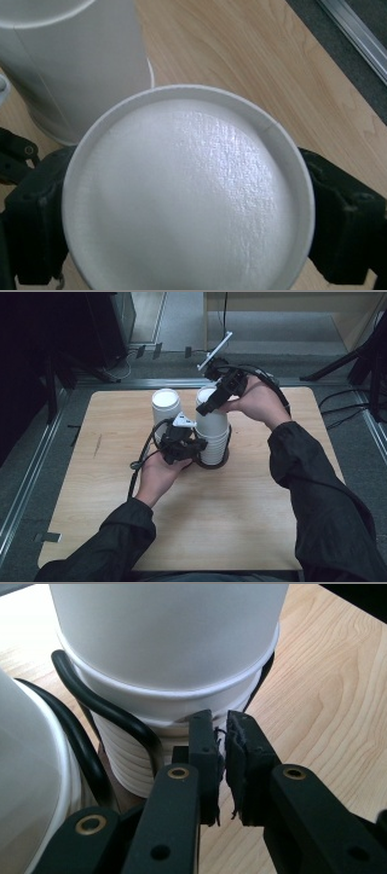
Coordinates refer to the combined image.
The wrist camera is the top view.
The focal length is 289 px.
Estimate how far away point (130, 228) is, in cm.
7.7
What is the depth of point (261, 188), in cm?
7.7
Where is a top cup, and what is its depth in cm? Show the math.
Position in the image: (187, 201)
Opposite edges: (64, 196), (313, 196)
Span in pixels = 313 − 64 = 249 px
Physical span ≈ 6.5 cm
Distance from the camera = focal length × physical span ÷ span in pixels = 289 × 6.5 ÷ 249 = 7.5 cm
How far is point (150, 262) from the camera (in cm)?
7.4
